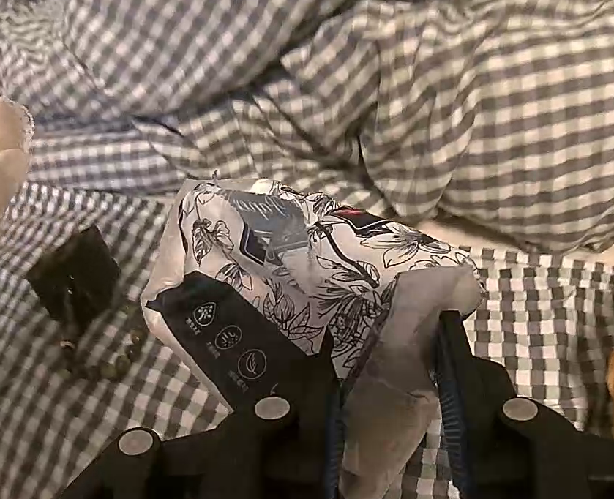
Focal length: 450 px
- Determine whether point (116,208) or point (281,207) is closer to the camera.
- Point (281,207).
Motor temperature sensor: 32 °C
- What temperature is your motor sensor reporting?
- My motor temperature sensor reads 32 °C.
- Depth-wise, point (42,391) or the soft tissue pack at pixel (300,278): which comes first?
- The soft tissue pack at pixel (300,278).
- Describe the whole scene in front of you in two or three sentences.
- Rumpled checked fabric in dark and pale tones covers most of the view, with a soft white package printed with black flowers in the middle. The two dark jaws of my gripper reach in from the bottom, on either side of part of the package. To the left lie a small dark square item and what looks like a string of dark beads.
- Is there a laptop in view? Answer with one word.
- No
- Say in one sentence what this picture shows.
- A gripper is positioned around a soft white package with a black floral print, lying on checked fabric.
